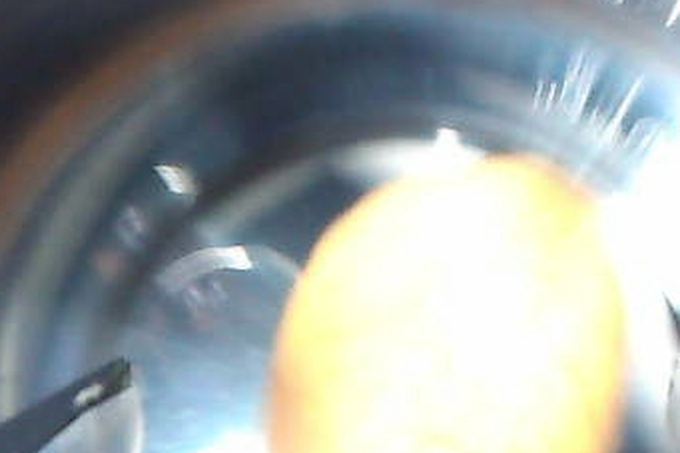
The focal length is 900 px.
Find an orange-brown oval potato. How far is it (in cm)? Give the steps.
Position in the image: (449, 356)
Opposite edges: (268, 419), (616, 427)
Size in the image = sqrt((616 - 268)**2 + (427 - 419)**2) = 348 px
Physical size ~ 5.1 cm
Distance from the camera = focal length * physical size / size in the image = 900 * 5.1 / 348 = 13.2 cm
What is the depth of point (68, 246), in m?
0.200
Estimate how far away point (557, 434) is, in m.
0.122
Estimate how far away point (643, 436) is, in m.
0.210
